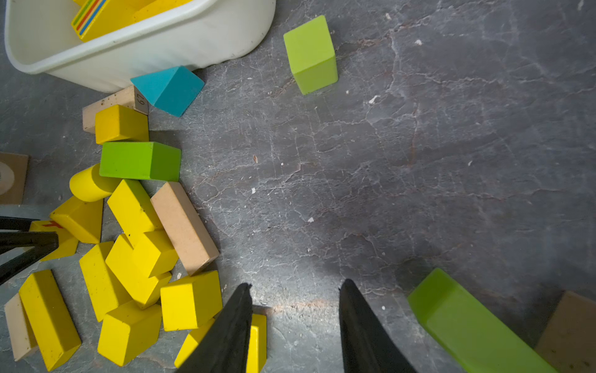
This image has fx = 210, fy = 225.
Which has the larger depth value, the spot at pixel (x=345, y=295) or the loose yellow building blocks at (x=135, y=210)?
the loose yellow building blocks at (x=135, y=210)
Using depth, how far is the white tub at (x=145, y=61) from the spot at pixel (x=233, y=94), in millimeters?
71 mm
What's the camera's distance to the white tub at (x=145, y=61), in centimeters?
17.0 cm
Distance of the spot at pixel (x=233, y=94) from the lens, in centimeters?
19.0 cm
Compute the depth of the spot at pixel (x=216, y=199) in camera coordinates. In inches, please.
7.3 in
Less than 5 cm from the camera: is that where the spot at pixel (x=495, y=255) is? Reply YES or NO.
NO
